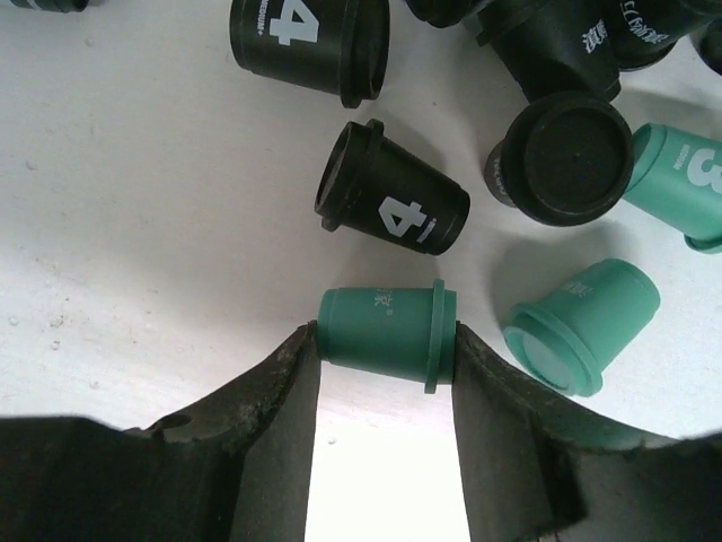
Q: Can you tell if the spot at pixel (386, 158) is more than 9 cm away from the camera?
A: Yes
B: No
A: A
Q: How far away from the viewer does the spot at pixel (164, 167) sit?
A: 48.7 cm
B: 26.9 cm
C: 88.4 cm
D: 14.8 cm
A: D
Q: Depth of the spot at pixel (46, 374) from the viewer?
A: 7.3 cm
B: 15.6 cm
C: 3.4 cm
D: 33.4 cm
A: B
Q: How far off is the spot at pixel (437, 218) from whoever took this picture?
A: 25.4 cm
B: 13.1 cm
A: B
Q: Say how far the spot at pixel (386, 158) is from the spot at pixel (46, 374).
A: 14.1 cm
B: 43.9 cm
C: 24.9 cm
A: A
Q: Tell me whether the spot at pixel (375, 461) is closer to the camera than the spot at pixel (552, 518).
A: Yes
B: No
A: B
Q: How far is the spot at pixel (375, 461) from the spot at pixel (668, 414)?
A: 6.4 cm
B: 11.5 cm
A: B
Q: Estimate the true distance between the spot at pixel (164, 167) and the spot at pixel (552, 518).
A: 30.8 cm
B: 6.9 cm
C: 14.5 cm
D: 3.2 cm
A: C
